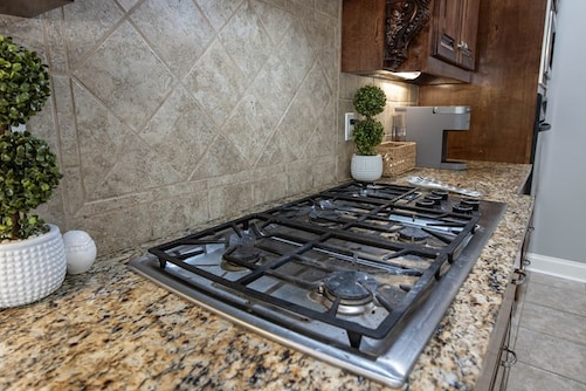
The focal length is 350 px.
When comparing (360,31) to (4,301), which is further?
(360,31)

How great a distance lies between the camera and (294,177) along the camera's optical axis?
1226mm

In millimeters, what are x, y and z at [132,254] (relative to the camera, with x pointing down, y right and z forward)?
(123, -338, 748)

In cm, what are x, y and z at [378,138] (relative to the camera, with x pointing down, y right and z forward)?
(-23, 35, 139)

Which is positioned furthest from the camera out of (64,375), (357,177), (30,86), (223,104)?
(357,177)

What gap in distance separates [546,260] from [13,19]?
3092mm

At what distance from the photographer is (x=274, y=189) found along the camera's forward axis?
1.15m

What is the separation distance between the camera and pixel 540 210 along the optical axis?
97.9 inches

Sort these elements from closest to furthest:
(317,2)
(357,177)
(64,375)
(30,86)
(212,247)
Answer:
(64,375)
(30,86)
(212,247)
(317,2)
(357,177)

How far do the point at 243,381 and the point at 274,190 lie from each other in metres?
0.78

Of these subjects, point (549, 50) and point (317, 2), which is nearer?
point (317, 2)

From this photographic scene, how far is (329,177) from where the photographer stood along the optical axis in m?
1.41

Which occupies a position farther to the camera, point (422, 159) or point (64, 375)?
point (422, 159)

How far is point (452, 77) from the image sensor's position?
5.56 ft

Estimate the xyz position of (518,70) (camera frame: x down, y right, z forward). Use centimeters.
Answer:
(-70, 126, 187)

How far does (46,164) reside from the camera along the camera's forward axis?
1.74ft

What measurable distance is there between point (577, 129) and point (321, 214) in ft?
7.54

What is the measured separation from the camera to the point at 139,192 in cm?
79

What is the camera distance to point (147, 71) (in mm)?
759

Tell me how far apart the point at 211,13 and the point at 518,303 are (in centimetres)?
233

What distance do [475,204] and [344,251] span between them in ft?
1.77

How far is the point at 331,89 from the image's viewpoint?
135 cm

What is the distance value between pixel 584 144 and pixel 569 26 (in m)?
0.78
